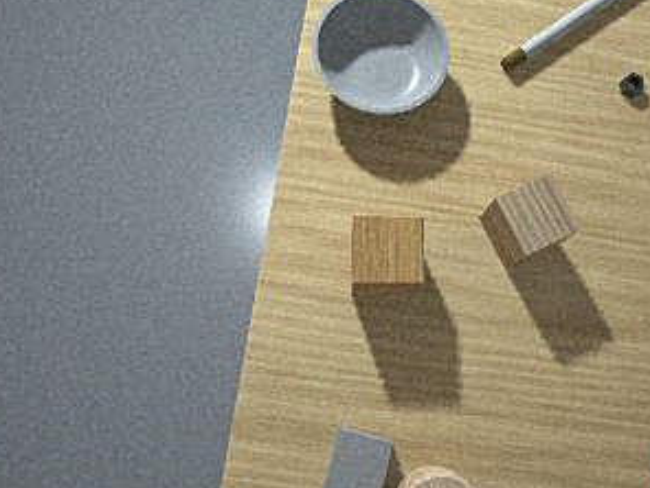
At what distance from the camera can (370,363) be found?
0.300 metres

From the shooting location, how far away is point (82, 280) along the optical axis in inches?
38.41

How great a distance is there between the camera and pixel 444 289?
1.015ft

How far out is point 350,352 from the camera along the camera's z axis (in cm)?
30.2

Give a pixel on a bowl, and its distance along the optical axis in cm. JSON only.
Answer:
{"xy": [380, 49], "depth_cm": 34.8}

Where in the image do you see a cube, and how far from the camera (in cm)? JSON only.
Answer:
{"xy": [387, 256], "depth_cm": 27.8}

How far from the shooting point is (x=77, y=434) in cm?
90.6

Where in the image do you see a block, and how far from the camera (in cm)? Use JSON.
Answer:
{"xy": [356, 473], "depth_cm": 26.9}

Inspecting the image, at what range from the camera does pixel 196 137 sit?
40.93 inches
